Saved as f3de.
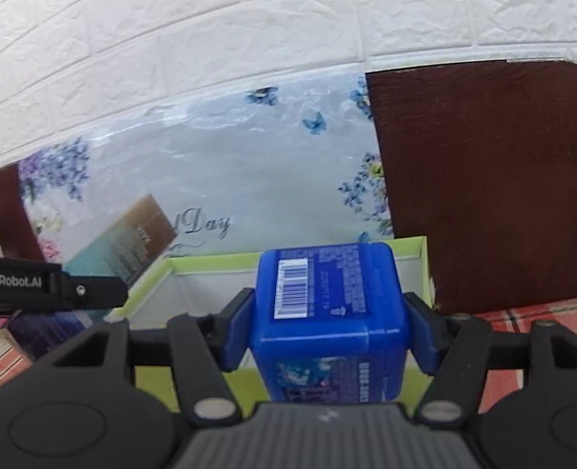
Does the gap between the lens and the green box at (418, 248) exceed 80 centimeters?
no
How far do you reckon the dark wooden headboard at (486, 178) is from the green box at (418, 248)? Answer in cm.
8.9
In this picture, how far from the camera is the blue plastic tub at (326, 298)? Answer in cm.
12.1
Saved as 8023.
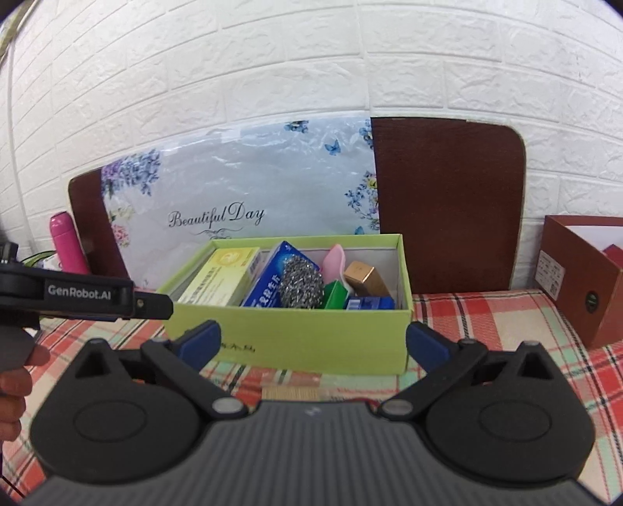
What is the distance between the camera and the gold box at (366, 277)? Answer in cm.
30.5
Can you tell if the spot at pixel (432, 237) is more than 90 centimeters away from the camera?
no
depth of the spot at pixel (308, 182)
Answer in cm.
36.9
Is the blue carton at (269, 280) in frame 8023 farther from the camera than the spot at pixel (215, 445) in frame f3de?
yes
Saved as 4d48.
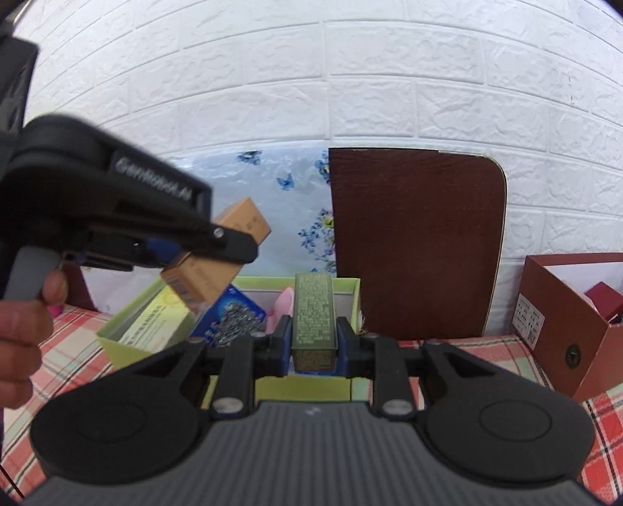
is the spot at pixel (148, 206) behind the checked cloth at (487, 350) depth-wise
no
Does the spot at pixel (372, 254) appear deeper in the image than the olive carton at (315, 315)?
yes
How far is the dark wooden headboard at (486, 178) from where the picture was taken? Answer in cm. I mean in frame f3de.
30.4
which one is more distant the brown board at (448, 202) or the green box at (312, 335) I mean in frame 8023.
brown board
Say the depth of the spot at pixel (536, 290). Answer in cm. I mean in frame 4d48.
28.1
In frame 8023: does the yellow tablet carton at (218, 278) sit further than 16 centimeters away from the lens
yes
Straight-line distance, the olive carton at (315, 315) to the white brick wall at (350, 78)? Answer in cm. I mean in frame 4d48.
28.6
